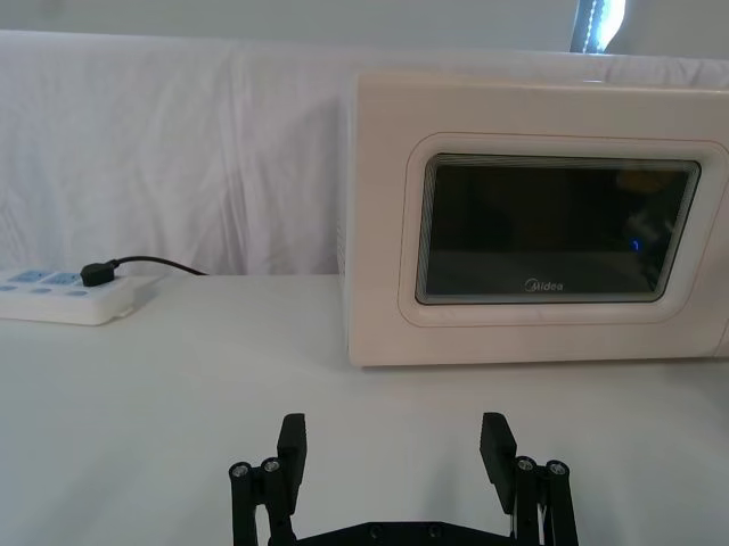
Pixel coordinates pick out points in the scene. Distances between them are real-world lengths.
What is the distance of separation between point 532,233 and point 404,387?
0.551ft

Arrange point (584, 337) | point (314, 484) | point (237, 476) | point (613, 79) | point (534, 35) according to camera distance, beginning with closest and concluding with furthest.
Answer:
point (237, 476)
point (314, 484)
point (584, 337)
point (613, 79)
point (534, 35)

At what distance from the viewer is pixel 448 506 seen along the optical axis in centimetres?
27.8

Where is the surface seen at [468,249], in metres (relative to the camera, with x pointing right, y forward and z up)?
(0.081, 0.367, 0.019)

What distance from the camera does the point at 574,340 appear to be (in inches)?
16.11

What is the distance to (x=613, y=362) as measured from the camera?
437mm

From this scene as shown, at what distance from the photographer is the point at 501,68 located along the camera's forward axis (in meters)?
0.628

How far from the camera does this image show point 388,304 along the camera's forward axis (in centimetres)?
37.3

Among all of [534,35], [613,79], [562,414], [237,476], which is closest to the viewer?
[237,476]

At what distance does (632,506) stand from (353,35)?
79.1 cm

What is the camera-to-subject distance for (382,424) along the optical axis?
0.346m

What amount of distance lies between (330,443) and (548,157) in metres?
0.267

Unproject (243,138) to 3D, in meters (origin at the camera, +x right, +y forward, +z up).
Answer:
(-0.172, 0.618, 0.185)

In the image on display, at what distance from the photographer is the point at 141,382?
38.5cm

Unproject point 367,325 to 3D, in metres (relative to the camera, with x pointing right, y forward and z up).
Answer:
(-0.001, 0.379, -0.044)

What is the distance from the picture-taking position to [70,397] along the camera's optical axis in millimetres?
364

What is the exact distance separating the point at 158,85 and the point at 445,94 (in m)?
0.443

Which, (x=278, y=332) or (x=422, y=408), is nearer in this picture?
(x=422, y=408)

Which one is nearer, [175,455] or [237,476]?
[237,476]

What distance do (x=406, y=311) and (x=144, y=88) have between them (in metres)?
0.470

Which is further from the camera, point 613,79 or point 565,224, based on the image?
point 613,79

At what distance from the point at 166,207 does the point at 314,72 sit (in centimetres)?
27.8

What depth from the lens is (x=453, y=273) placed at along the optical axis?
1.227 ft
